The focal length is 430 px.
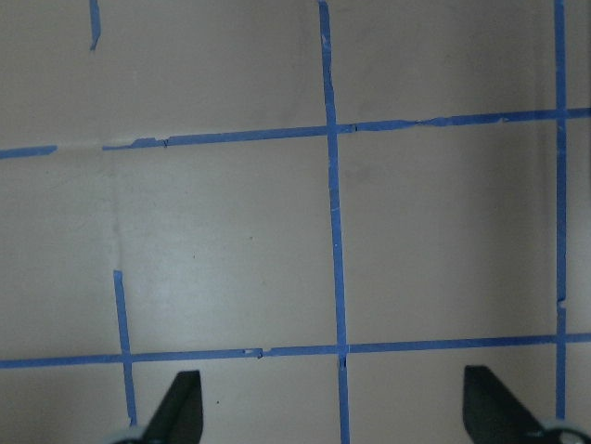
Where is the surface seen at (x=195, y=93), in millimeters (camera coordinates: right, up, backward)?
(-106, 137, -459)

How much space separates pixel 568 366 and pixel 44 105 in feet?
2.095

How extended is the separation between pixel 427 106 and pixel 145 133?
0.301m

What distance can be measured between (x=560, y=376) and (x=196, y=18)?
55.1 cm

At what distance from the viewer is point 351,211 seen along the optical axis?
46.4 centimetres

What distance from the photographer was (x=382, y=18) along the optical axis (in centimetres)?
44.2

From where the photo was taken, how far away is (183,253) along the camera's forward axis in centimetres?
47.7

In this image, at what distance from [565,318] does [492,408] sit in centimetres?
41.7

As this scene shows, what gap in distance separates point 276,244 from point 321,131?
131 millimetres

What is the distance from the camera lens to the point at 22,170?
0.477m

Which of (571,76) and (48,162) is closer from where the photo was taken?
(571,76)

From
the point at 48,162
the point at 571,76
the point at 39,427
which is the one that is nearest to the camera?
the point at 571,76

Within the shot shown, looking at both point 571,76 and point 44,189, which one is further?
point 44,189

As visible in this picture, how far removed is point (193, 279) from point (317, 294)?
13.9 cm

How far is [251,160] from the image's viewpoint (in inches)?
18.25

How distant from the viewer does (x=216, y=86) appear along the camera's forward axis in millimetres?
457

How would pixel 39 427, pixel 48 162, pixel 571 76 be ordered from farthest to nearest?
pixel 39 427
pixel 48 162
pixel 571 76

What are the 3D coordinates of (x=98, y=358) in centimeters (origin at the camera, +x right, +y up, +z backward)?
(-22.5, -15.6, -49.5)

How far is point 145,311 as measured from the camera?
486 millimetres

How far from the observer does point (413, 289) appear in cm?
46.9

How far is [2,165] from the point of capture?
47.8cm

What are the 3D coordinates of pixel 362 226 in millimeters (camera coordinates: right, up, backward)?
(72, -4, -465)
